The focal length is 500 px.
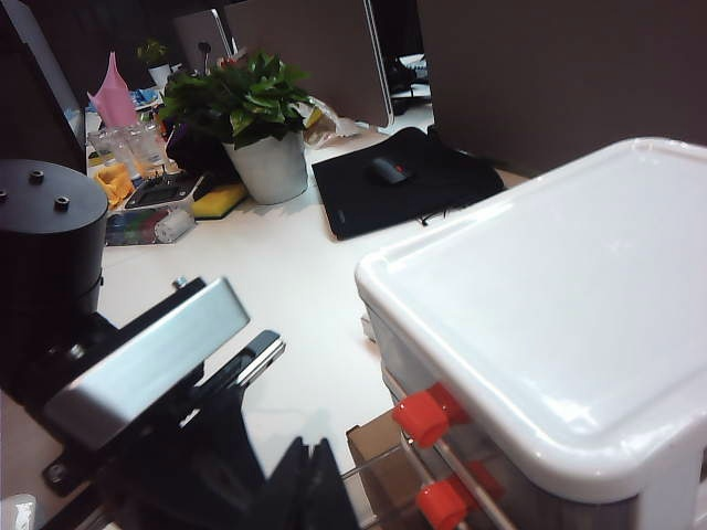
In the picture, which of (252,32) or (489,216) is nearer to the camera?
(489,216)

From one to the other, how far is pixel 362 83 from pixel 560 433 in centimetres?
119.8

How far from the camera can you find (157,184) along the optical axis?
1.134 m

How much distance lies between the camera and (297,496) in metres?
0.085

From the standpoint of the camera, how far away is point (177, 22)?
3019mm

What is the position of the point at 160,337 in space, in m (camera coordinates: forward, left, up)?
(0.192, 0.076, -0.028)

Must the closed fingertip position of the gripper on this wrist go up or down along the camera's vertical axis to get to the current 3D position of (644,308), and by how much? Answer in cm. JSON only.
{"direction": "up", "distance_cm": 2.4}

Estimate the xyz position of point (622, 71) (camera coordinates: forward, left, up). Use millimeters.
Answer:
(571, -297, 218)

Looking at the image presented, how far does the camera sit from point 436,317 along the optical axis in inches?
6.76

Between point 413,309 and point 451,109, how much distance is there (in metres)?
0.832

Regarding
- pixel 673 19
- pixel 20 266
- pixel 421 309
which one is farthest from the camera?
pixel 673 19

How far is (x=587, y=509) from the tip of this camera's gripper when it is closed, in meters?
0.072

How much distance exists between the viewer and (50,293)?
227 millimetres

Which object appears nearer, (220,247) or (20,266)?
(20,266)

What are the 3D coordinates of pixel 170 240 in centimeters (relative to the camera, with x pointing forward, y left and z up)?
(94.9, 35.7, 4.4)

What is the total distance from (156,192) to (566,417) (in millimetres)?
1107

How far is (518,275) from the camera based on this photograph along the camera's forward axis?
0.181 m

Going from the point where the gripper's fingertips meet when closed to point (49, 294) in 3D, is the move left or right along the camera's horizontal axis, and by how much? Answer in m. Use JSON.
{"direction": "left", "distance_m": 0.131}

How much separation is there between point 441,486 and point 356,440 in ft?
0.454

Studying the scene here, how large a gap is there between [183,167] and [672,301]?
3.663ft

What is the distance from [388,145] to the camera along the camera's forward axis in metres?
1.071

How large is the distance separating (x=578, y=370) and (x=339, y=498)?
0.086 m

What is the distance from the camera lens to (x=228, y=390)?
0.274 m

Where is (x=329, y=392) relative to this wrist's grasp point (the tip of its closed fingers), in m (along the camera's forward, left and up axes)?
(0.414, 0.022, -0.094)

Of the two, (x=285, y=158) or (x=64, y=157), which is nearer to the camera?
(x=285, y=158)

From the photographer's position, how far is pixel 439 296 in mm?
181

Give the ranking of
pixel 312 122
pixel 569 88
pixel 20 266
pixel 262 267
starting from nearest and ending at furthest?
pixel 20 266 < pixel 569 88 < pixel 262 267 < pixel 312 122
